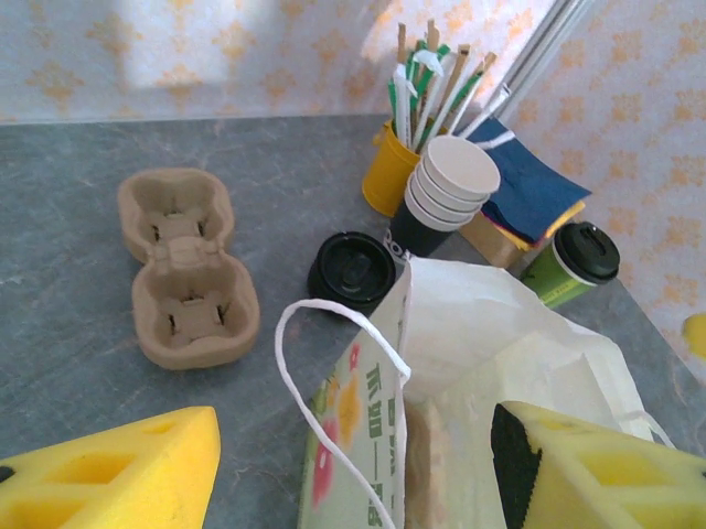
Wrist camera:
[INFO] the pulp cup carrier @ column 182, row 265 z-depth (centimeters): 40.6
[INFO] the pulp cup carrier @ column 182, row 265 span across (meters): 0.091
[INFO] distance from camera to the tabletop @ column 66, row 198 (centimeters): 48.0
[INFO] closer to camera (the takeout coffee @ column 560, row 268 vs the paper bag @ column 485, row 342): paper bag
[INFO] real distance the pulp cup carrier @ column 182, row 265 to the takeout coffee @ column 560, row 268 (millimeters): 438
